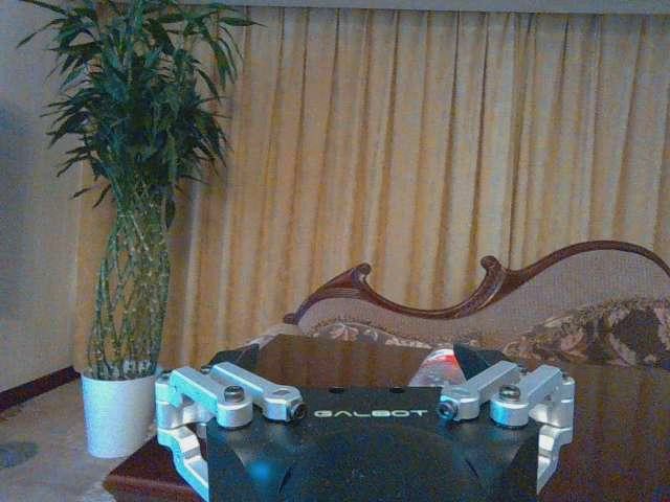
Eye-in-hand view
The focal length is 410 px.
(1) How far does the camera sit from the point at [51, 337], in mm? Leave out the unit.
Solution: 2426
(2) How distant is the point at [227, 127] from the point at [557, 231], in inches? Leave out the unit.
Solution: 79.6
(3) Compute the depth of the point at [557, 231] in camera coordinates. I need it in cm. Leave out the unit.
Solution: 235.0
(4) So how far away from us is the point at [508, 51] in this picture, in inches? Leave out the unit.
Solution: 90.3
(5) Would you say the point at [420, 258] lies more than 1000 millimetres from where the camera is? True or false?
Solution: True
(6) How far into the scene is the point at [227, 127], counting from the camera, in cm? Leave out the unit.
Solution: 246.8
